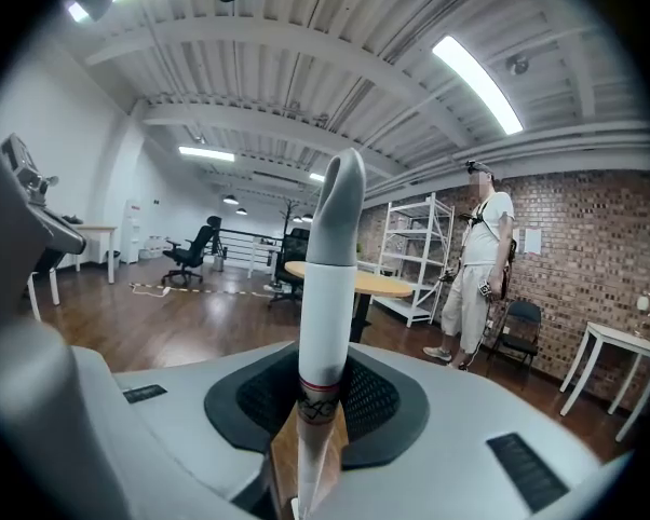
Input: Give me the range from the camera to point (x=249, y=136). (Unit: m) A rough figure will do.
Output: 3.2 m or so.
Input: Give me the range from the camera to point (x=296, y=142). (Unit: m) A rough figure will do.
Output: 2.9 m or so.
Input: Give me the range from the camera to point (x=300, y=133). (Unit: m) A rough figure will do.
Output: 2.7 m or so.
Input: Give me the range from the camera to point (x=297, y=215). (Unit: m) A rough figure will do.
Output: 6.8 m or so.
Input: Give me the range from the camera to point (x=217, y=332). (Unit: m) A rough figure will do.
Output: 1.4 m or so.
Input: Give me the range from the camera to point (x=207, y=353). (Unit: m) A rough figure will do.
Output: 1.1 m or so.
Input: Please compute the straight-line distance between point (x=214, y=224) and point (x=207, y=353). (Unit: m) A rough figure will do.
Output: The distance is about 2.3 m.
